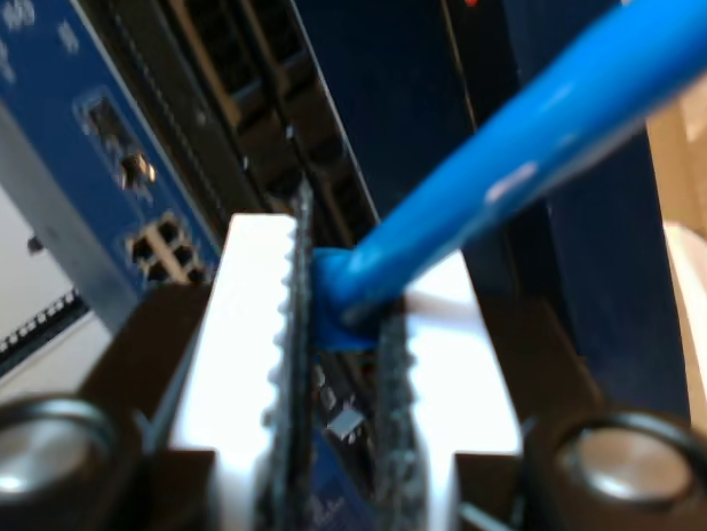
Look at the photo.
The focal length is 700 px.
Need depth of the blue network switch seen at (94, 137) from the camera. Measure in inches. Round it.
12

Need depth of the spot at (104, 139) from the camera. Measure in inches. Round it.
12

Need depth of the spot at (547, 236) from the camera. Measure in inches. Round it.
21

